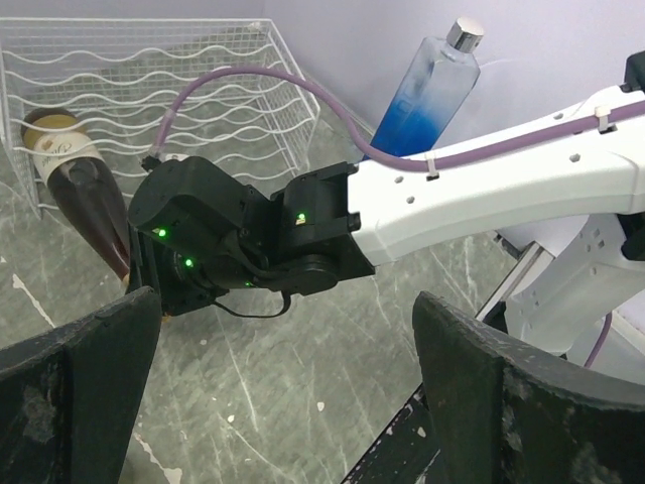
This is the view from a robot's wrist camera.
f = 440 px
Q: Want the blue bottle at x=438, y=81 closer to the image centre? Push it from which side, left or right?
A: right
Q: Is the blue bottle at x=438, y=81 closer to the left or right edge of the photo?
A: right
Q: In top-left-origin pixel coordinates, would checking whether the y of the wine bottle at x=77, y=176 is below the y of the blue bottle at x=438, y=81 numerically return true?
A: no
Q: With a dark bar growing down from the image's top, would the blue bottle at x=438, y=81 stay uncovered longer than the wine bottle at x=77, y=176?
A: no
